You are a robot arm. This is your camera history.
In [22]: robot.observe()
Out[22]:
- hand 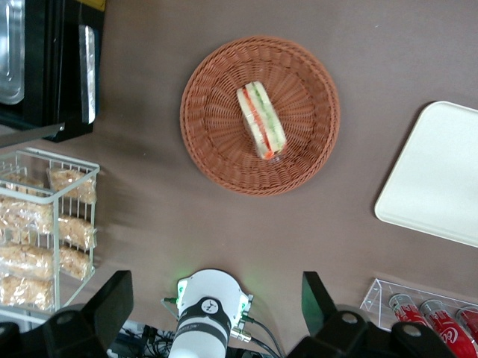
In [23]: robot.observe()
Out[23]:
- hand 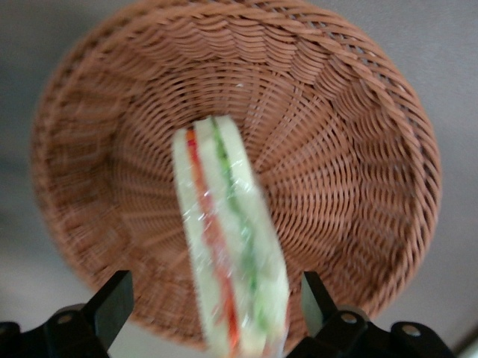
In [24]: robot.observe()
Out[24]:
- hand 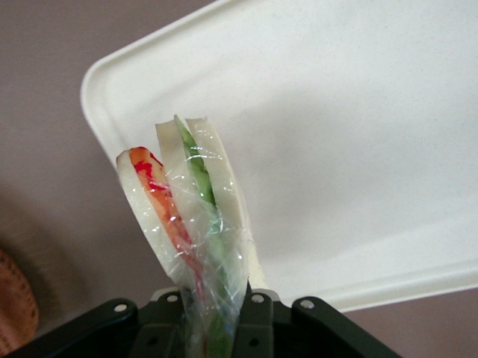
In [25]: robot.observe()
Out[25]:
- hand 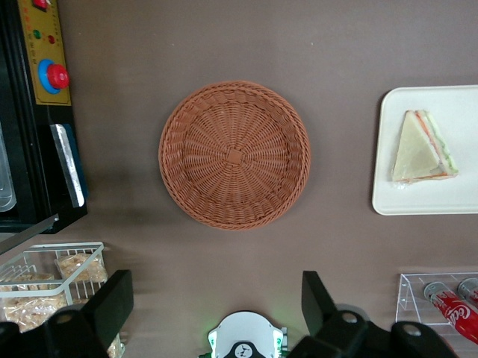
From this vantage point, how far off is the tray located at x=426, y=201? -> Approx. 0.63 m
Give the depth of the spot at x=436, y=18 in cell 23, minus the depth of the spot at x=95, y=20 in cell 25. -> -0.36 m
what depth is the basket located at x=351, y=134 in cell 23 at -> Approx. 0.21 m
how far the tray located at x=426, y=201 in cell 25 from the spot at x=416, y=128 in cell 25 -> Approx. 0.17 m
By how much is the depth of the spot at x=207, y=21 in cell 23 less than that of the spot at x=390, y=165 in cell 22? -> 0.43 m
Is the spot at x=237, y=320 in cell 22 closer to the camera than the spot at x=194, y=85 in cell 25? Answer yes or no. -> No
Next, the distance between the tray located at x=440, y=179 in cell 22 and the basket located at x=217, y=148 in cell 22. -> Approx. 0.47 m
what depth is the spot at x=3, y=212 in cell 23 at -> Approx. 0.30 m
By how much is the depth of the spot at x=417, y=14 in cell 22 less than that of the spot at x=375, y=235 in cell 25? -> 0.16 m
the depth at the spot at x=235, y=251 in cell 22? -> Approx. 0.71 m
